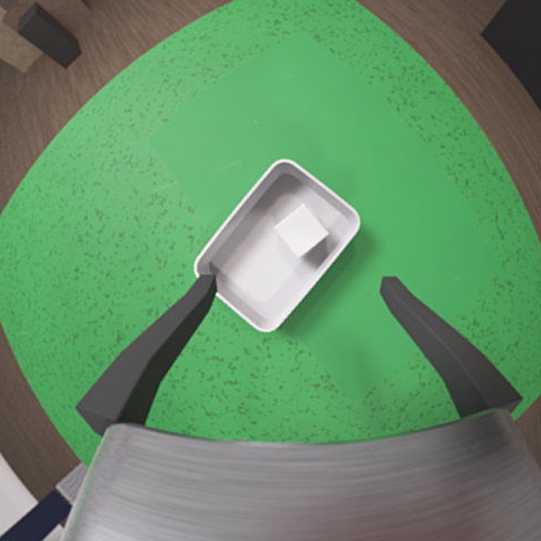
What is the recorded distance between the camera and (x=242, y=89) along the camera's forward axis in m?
0.239

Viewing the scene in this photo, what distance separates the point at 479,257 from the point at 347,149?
0.599ft

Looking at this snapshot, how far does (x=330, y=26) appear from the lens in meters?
0.222

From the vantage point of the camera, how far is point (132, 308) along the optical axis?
0.266m

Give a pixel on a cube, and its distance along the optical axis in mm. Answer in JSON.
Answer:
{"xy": [301, 231], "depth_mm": 208}

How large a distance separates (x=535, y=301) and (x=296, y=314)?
0.312 m

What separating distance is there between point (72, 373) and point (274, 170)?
0.373 meters

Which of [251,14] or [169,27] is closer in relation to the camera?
[251,14]

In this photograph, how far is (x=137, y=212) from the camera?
0.850ft

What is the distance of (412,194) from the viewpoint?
22.9cm

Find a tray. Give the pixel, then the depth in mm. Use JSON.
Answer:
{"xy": [263, 255], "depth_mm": 244}

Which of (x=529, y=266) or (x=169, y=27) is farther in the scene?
(x=169, y=27)

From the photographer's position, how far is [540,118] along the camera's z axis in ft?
2.756

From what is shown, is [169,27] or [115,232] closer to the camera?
[115,232]

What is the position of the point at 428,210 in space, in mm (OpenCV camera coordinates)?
(157, -58, 228)

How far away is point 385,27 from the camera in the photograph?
21.4 cm

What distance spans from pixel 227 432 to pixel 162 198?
0.876 feet

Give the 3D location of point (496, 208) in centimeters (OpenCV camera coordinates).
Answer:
(25.4, -6.5, 21.8)

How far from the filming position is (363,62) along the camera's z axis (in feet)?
0.731
